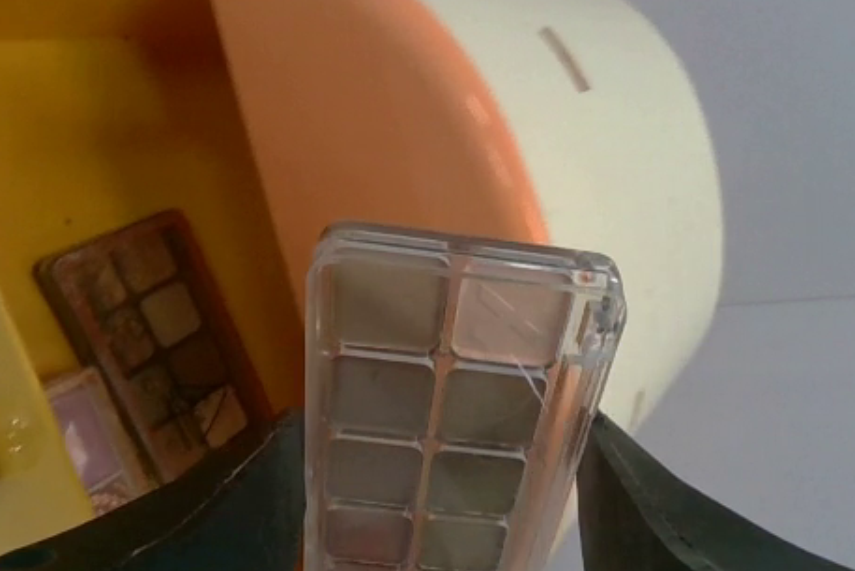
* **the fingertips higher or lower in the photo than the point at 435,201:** lower
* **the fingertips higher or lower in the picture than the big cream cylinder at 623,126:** lower
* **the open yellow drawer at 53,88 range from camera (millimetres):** 226
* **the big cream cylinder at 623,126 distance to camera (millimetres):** 226
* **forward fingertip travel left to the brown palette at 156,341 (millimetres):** 75
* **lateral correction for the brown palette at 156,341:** left
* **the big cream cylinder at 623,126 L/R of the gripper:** right
